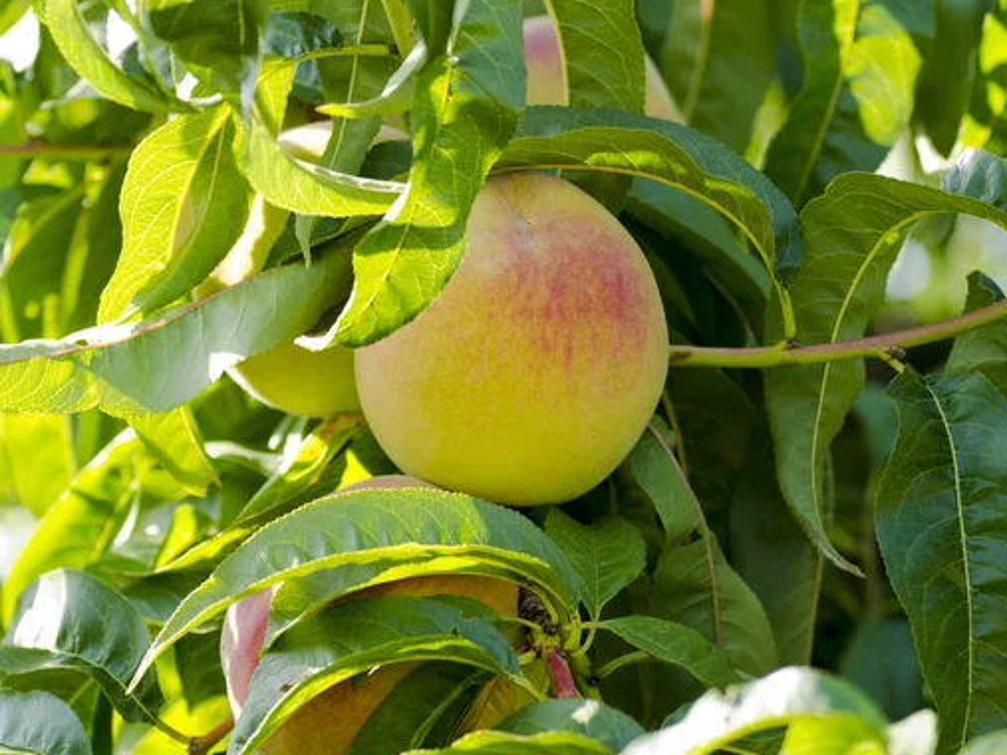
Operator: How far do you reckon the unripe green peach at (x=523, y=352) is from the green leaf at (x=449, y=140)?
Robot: 7.3 centimeters
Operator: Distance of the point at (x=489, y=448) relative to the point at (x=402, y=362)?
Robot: 2.8 centimeters
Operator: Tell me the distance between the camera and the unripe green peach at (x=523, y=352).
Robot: 55.3 centimeters
